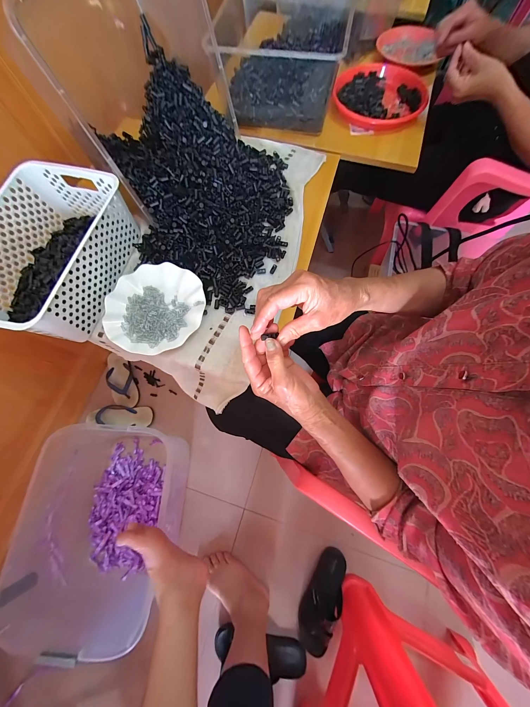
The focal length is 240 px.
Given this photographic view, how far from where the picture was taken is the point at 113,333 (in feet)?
1.419

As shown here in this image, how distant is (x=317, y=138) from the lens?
602 mm

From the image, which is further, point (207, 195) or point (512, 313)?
point (207, 195)

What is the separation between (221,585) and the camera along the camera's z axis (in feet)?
2.248

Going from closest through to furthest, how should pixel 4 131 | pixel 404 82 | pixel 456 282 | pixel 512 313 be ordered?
1. pixel 512 313
2. pixel 456 282
3. pixel 4 131
4. pixel 404 82

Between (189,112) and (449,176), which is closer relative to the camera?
(189,112)

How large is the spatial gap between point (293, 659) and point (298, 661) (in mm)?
13

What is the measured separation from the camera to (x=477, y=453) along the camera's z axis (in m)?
0.212

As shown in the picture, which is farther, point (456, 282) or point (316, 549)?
point (316, 549)

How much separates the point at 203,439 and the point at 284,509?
1.229 ft

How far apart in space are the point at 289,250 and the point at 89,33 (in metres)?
0.684

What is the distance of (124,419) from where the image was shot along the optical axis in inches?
33.94

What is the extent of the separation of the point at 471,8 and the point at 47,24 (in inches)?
36.56

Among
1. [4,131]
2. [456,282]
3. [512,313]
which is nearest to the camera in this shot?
[512,313]

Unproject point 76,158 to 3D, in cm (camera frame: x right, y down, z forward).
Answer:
(-48.2, -50.0, 61.0)

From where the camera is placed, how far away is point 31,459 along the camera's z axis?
770mm

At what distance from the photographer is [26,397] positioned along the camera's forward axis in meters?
0.700

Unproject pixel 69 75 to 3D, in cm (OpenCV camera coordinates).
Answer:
(-51.8, -73.7, 63.1)

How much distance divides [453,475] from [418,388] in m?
0.112

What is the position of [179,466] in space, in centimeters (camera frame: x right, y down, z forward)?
(-30.0, 39.7, 83.5)

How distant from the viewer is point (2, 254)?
434mm

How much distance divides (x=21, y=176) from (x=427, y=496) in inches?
31.01

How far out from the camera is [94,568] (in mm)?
716
